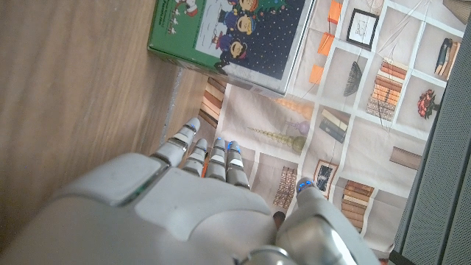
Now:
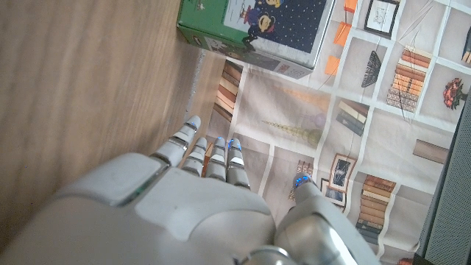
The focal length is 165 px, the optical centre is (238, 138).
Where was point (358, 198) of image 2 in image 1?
[339, 202]
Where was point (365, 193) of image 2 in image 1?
[346, 197]
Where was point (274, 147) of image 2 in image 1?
[259, 154]
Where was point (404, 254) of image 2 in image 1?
[380, 254]
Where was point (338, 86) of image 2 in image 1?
[321, 95]
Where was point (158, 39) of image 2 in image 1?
[125, 66]
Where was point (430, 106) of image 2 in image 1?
[406, 115]
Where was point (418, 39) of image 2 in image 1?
[396, 51]
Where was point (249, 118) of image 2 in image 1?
[234, 125]
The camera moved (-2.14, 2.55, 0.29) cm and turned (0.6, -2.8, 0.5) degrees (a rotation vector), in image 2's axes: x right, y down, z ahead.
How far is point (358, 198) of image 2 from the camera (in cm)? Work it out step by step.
Match in image 1: (339, 202)
Lens distortion: small
Corrected for the turn = (339, 202) rotated by (-0.6, 2.8, -0.5) degrees = (351, 205)
Disparity in x = 351 − 358 = -7 px, too small to triangulate
Estimated depth ≈ 56.9 cm
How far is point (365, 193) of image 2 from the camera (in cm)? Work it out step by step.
Match in image 1: (346, 197)
Lens distortion: small
Corrected for the turn = (346, 197) rotated by (-0.6, 2.8, -0.5) degrees = (359, 200)
Disparity in y = 200 − 193 = 7 px, too small to triangulate
Estimated depth ≈ 57.0 cm
